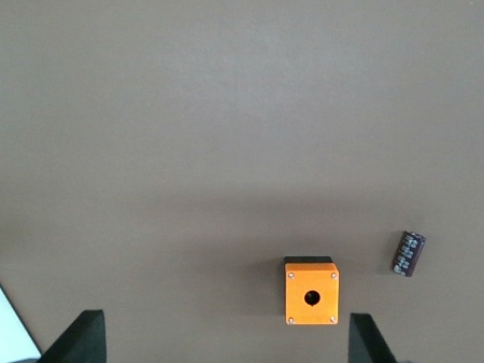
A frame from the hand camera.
How far ahead of your fingertips is the orange box at (x=310, y=291), counting only the way the gripper faces?
A: 22.8 cm
B: 40.5 cm
=> B: 40.5 cm
How far must I translate sideways so my jaws align with the orange box at (x=310, y=291)?
A: left by 8.7 cm
B: right by 8.7 cm
=> B: right by 8.7 cm
